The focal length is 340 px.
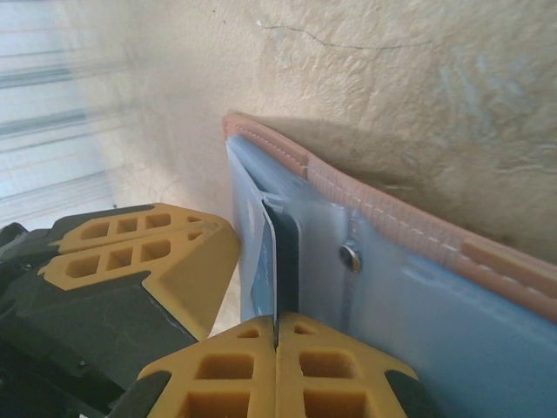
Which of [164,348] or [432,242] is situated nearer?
[432,242]

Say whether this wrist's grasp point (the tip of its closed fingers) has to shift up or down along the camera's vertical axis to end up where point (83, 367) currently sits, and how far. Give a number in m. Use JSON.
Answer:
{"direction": "down", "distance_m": 0.020}

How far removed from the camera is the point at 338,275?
85 millimetres

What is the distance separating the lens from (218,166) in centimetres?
15.7

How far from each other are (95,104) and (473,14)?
1.479 feet

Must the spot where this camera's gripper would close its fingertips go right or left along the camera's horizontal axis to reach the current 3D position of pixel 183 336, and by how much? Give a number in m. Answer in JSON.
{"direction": "left", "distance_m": 0.033}

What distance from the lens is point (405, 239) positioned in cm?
6.8

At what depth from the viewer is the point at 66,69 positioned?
1.871ft

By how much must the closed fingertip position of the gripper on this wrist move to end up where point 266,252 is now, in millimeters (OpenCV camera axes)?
(-4, -20, 8)

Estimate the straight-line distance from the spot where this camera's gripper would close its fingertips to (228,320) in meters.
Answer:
0.150

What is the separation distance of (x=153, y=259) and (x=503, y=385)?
99 millimetres

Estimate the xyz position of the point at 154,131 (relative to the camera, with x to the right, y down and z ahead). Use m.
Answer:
(-0.082, -0.051, 0.230)

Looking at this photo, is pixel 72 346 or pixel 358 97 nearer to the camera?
pixel 358 97

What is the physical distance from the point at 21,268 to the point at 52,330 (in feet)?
0.112

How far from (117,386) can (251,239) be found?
75mm

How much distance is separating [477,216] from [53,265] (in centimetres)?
12.6

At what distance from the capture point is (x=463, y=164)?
6.1 centimetres

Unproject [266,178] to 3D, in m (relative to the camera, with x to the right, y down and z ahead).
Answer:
(-0.003, -0.008, 0.101)

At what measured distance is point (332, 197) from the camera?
0.277ft

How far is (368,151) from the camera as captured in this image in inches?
3.10

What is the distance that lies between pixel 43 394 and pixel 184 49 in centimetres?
13.9

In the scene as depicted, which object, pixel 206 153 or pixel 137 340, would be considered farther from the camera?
pixel 206 153

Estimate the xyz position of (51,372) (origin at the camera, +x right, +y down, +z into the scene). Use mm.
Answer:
(-75, 55, 113)

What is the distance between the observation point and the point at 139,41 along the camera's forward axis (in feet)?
0.630

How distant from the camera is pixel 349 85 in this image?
0.077m

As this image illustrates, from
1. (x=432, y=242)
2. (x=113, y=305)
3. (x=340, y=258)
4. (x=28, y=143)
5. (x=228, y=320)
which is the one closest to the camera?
(x=432, y=242)

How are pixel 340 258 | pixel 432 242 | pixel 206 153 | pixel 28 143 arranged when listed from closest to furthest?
pixel 432 242, pixel 340 258, pixel 206 153, pixel 28 143
